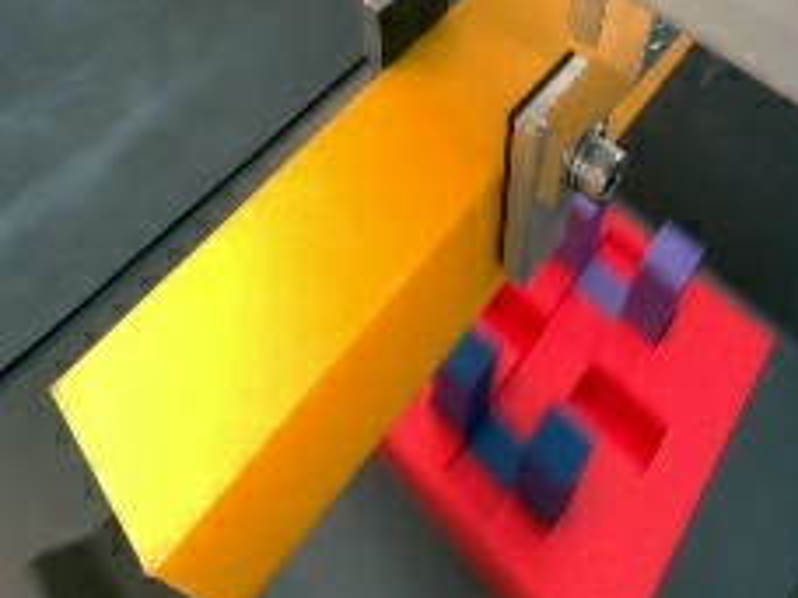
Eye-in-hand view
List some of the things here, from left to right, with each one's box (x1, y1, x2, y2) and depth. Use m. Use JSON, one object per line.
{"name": "blue block", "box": [434, 332, 497, 434], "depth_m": 0.327}
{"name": "blue block", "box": [466, 413, 525, 490], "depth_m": 0.376}
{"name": "blue block", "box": [518, 406, 595, 525], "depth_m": 0.310}
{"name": "purple block", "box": [556, 196, 606, 273], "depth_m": 0.390}
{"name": "purple block", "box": [578, 259, 626, 318], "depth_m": 0.433}
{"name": "purple block", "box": [623, 220, 704, 343], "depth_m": 0.364}

